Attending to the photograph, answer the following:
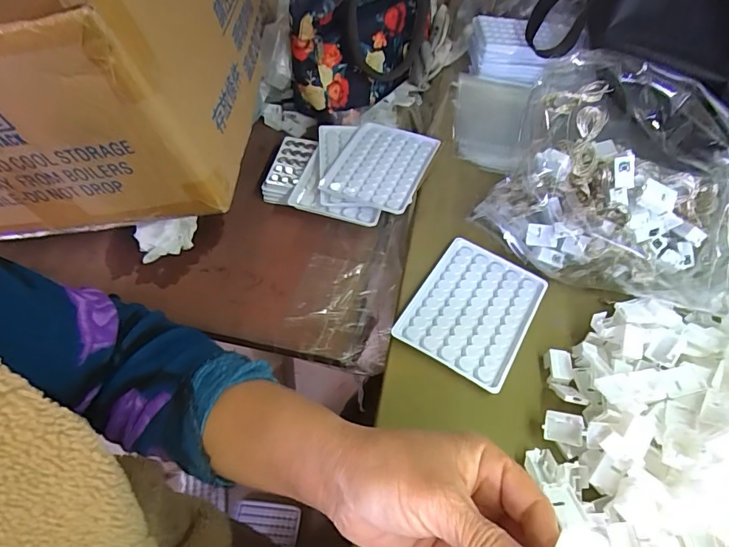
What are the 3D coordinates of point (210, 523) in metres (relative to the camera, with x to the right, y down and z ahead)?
(-0.141, 0.231, 0.434)

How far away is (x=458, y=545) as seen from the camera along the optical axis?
0.694 feet

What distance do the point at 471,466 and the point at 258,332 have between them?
0.769 ft

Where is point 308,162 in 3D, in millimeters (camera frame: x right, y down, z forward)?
(-62, -124, 518)

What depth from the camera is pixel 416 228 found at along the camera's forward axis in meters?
0.452

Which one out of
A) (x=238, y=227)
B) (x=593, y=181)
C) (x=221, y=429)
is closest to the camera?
(x=221, y=429)

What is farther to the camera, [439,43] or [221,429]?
[439,43]

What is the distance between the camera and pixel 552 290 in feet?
1.329

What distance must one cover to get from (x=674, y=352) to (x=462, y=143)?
0.309 metres

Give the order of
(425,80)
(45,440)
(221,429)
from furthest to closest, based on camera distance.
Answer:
(425,80) > (221,429) > (45,440)

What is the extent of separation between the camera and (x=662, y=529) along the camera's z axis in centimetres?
26.4

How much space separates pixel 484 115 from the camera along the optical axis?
559 millimetres

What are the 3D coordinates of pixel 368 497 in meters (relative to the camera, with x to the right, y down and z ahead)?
(0.002, 0.112, 0.230)

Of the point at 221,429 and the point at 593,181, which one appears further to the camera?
the point at 593,181

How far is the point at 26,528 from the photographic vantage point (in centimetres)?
22.3

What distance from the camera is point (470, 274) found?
0.409 m

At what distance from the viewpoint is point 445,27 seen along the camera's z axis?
24.60 inches

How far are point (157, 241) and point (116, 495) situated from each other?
0.803 feet

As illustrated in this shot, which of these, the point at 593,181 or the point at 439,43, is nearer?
the point at 593,181

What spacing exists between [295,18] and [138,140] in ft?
0.769

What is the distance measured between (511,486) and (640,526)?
11.0cm

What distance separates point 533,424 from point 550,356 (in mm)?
57

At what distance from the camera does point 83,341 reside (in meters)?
0.301
